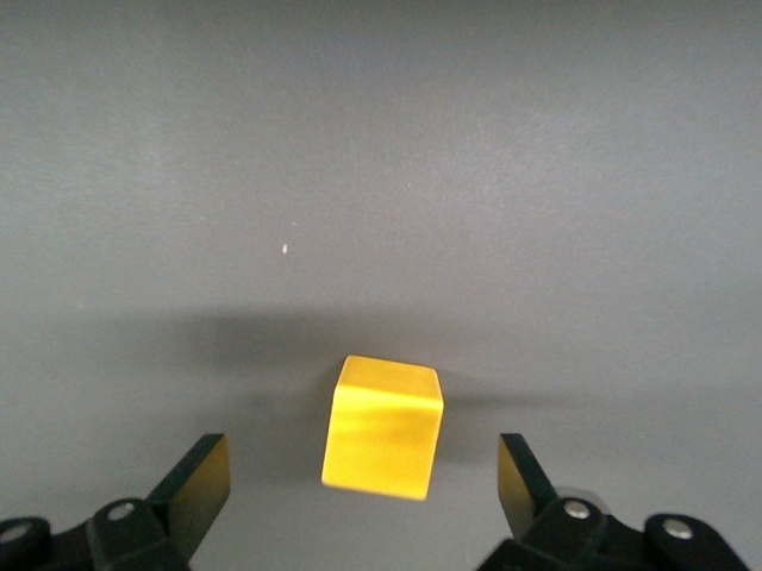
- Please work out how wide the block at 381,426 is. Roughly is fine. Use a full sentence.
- The span of the block at 381,426 from edge to edge is 5 cm.
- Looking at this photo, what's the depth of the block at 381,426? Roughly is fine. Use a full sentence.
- The block at 381,426 sits 20 cm from the camera.
